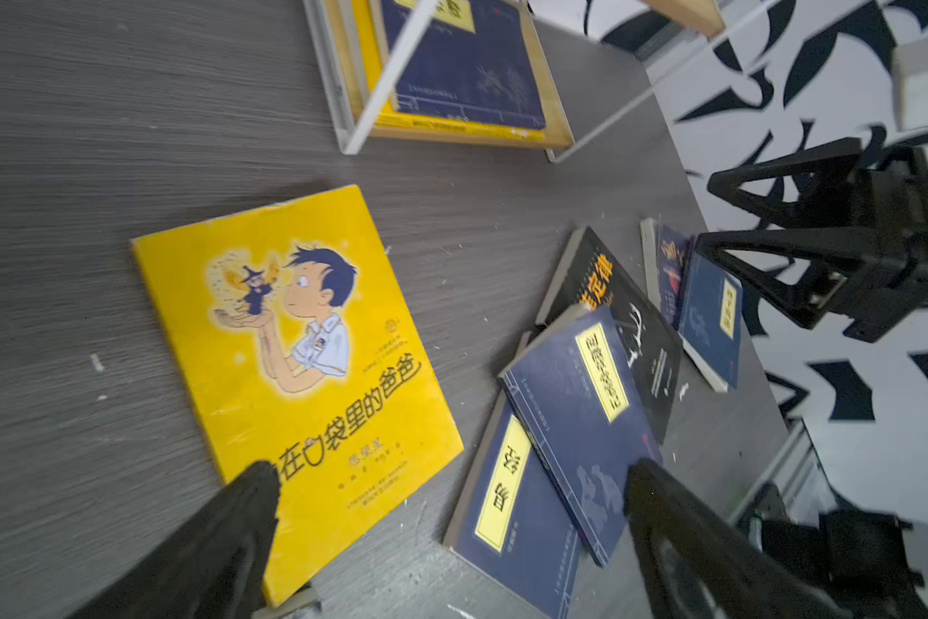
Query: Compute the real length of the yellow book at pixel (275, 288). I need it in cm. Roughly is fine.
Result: Looks like 21 cm.
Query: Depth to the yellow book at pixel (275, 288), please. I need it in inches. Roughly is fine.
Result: Somewhere near 10 in.
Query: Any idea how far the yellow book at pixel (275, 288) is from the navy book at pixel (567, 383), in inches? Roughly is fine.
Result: About 11 in apart.
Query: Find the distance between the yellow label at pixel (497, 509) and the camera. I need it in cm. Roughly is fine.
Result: Its depth is about 30 cm.
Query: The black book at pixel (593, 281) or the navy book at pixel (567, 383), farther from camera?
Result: The black book is farther.
